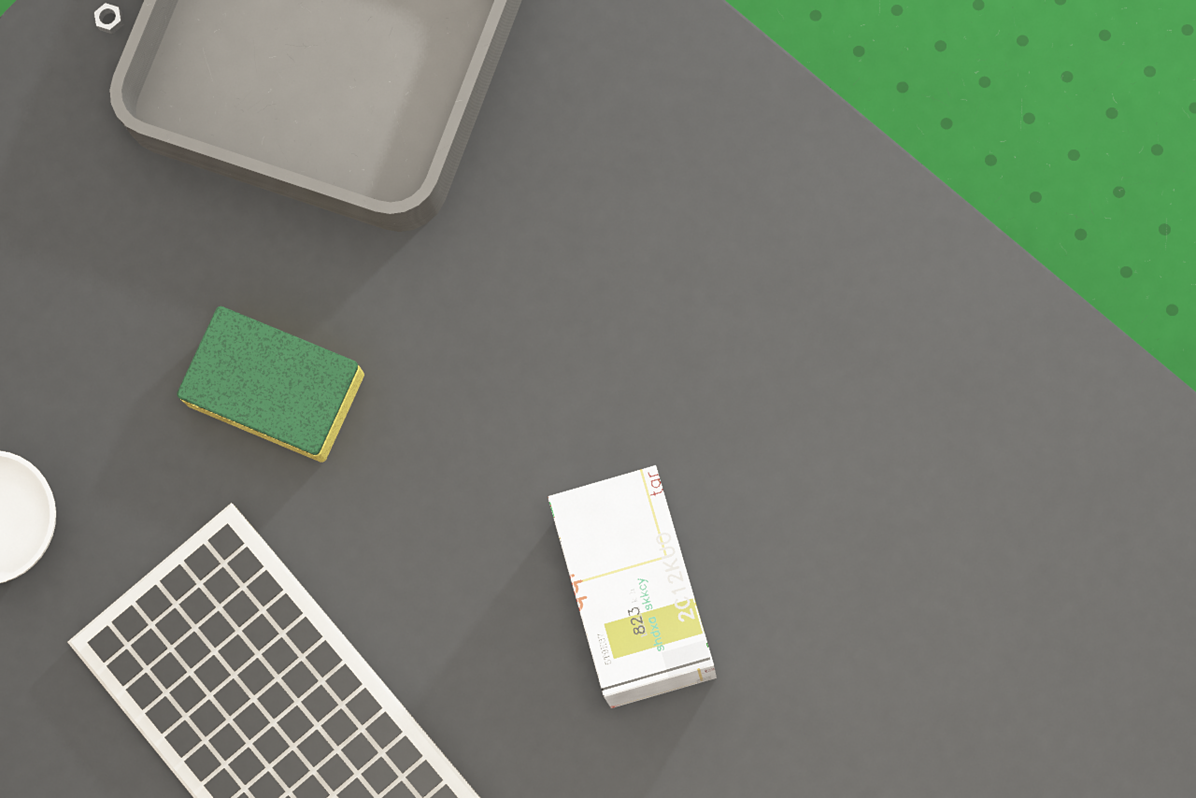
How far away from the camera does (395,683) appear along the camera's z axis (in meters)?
1.578

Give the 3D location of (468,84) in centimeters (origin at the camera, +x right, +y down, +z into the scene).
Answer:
(-8.0, -19.5, 161.4)

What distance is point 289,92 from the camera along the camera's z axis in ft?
5.446

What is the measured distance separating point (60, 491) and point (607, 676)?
374 mm

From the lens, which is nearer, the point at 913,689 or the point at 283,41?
the point at 913,689

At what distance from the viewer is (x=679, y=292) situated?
63.68 inches

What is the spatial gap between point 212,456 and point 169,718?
16.5 centimetres

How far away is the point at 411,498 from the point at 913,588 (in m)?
0.311

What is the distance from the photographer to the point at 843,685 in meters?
1.559

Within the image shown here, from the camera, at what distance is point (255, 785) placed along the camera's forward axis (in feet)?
5.096

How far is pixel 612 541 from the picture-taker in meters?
1.517

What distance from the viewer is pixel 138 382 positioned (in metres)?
1.629

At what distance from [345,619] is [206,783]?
5.04 inches

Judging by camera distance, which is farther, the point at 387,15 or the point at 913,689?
the point at 387,15

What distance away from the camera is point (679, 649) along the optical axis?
150.1cm

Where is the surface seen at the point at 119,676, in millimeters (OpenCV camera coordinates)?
(-290, 168, 1573)
